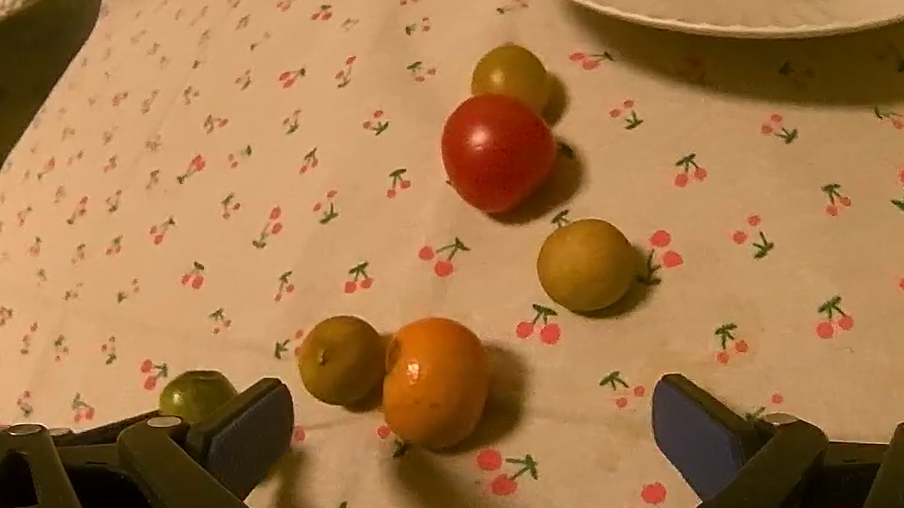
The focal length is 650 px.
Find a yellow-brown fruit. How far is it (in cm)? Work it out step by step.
Position in the image: (341, 358)
Opposite edges: (328, 404), (354, 316)
Apparent size = √((354 − 328)² + (404 − 316)²) = 92 px
Real size ≈ 2.8 cm
Distance = focal length × real size / apparent size = 650 × 2.8 / 92 = 19.8 cm
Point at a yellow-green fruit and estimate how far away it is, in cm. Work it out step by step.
Position in the image: (512, 77)
Opposite edges: (476, 64), (551, 87)
Apparent size = √((551 − 476)² + (87 − 64)²) = 78 px
Real size ≈ 2.9 cm
Distance = focal length × real size / apparent size = 650 × 2.9 / 78 = 24.2 cm
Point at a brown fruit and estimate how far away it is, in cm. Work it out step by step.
Position in the image: (585, 263)
Opposite edges: (553, 231), (621, 303)
Apparent size = √((621 − 553)² + (303 − 231)²) = 99 px
Real size ≈ 2.8 cm
Distance = focal length × real size / apparent size = 650 × 2.8 / 99 = 18.4 cm
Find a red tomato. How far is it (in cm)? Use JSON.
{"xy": [497, 150], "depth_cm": 19.9}
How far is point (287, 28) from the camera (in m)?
0.33
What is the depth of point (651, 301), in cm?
18.2
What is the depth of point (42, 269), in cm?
29.9
